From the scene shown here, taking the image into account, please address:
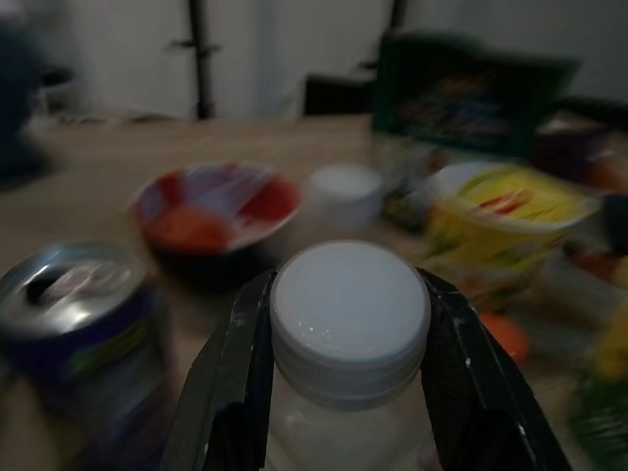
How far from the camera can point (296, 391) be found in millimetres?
85

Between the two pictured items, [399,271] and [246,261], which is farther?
[246,261]

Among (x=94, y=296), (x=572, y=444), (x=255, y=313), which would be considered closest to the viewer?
(x=255, y=313)

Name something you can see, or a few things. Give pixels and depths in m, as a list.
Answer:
- can (79,334): 0.142 m
- small white-capped bottle (349,324): 0.080 m

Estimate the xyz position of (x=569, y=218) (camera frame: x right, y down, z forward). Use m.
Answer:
(0.161, -0.013, 0.251)

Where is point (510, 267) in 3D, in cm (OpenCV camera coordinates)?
(12.4, 1.9, 25.2)

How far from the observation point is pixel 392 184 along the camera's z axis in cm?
39.0

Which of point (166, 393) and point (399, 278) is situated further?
point (166, 393)

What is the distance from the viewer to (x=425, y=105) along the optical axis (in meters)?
0.347

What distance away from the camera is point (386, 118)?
36.3cm

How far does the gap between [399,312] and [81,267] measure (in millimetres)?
140

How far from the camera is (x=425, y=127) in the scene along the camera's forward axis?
0.354 meters

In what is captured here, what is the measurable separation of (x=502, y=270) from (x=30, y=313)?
0.824 feet

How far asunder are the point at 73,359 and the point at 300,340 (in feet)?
0.362

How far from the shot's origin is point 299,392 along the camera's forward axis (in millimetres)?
85

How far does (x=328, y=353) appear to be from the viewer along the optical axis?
2.96 inches

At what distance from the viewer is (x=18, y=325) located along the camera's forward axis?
0.140 metres

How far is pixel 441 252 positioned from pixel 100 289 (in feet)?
0.695
